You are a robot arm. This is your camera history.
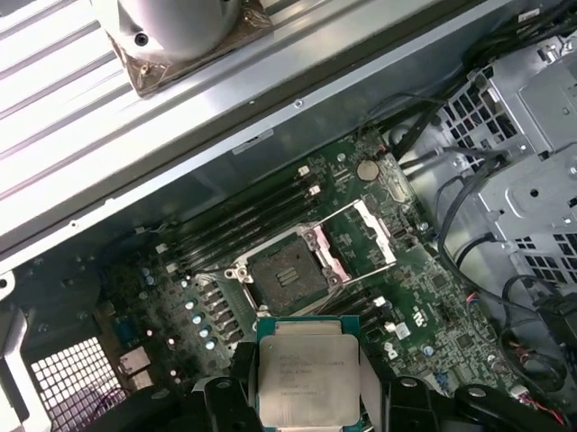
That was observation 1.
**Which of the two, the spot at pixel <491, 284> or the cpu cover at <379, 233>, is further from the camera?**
the spot at pixel <491, 284>

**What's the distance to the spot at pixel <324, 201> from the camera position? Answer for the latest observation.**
approximately 13.3 inches

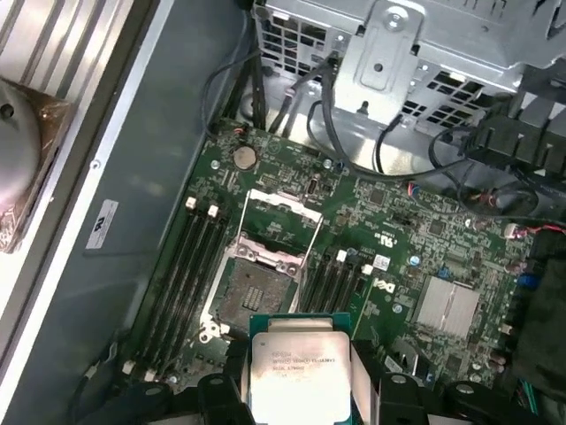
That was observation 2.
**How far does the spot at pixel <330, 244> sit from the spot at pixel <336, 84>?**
approximately 5.3 inches

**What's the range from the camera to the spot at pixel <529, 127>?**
approximately 9.3 inches

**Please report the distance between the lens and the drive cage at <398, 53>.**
approximately 9.3 inches

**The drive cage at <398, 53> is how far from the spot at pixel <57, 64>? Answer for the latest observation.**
approximately 12.8 inches

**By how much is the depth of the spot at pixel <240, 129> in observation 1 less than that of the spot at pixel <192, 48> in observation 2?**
1.3 inches

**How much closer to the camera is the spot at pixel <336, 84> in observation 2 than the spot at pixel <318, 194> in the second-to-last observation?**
3.5 inches

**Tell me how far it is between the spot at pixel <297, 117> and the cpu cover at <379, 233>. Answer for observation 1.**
approximately 4.7 inches

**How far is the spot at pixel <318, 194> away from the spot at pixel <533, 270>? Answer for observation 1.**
approximately 8.5 inches

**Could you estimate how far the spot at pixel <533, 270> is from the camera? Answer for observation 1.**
approximately 13.1 inches

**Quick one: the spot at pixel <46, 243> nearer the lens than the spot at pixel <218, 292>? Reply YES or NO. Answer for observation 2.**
YES

